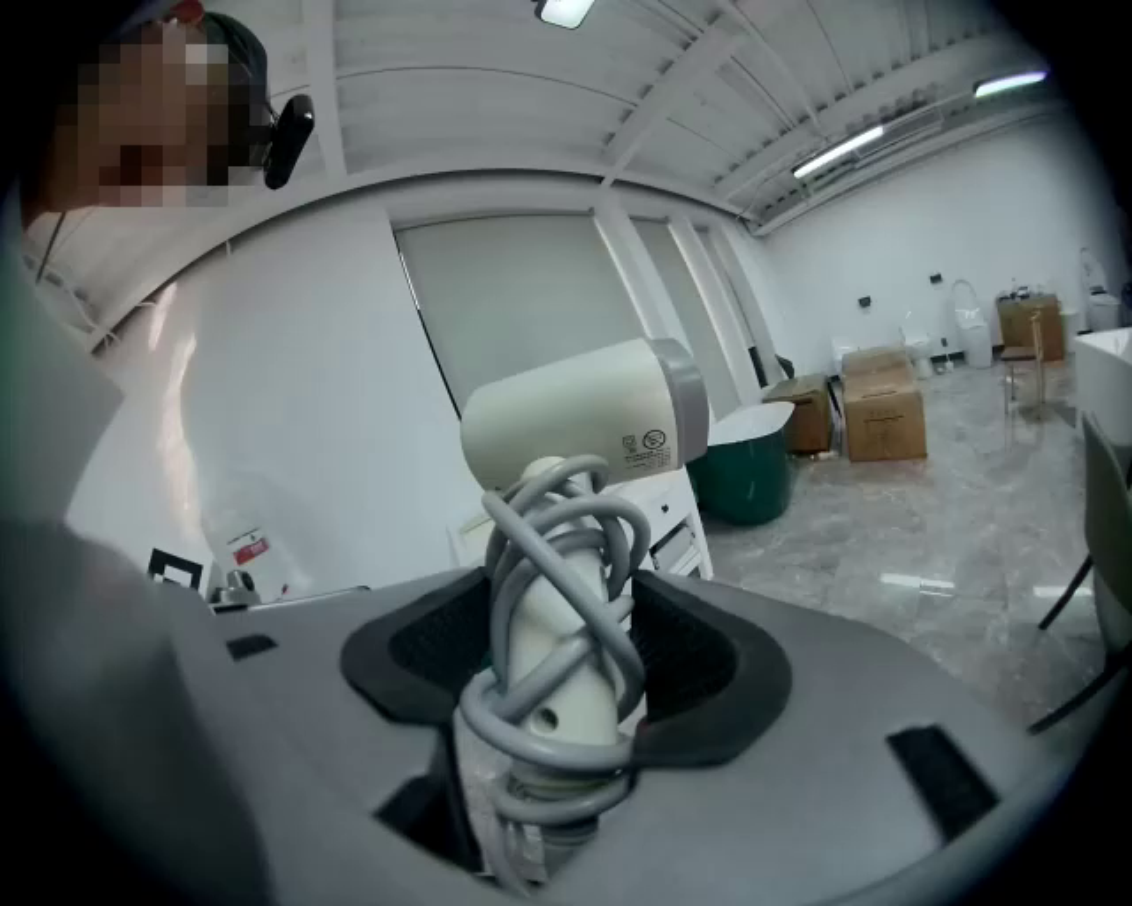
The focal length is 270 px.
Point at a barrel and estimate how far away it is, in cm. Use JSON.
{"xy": [584, 425], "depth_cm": 10.9}
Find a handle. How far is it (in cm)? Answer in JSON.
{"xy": [552, 620], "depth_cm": 7.0}
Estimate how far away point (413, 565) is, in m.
1.059
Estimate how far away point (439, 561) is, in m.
1.112
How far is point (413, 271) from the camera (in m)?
1.266
